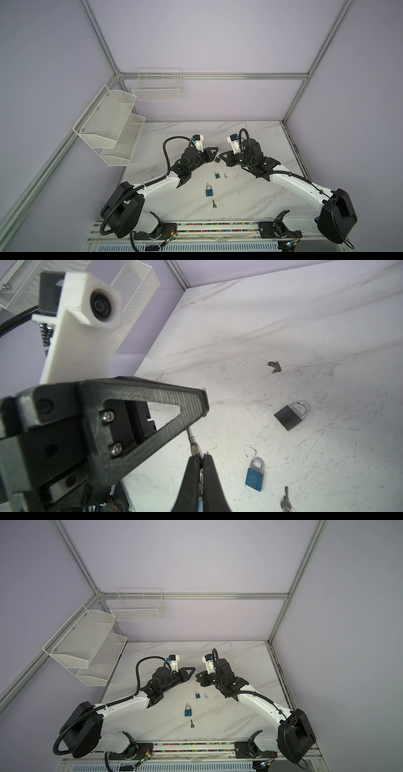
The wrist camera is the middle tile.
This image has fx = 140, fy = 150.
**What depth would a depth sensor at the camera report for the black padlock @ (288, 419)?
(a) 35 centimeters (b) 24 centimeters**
b

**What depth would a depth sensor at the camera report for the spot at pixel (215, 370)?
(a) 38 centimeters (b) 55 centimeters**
a

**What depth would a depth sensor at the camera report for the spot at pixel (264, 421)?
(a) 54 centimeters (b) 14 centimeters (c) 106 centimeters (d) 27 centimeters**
d

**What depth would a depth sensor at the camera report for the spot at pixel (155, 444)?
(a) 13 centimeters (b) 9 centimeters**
b

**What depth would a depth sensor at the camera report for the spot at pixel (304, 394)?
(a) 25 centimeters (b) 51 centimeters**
a

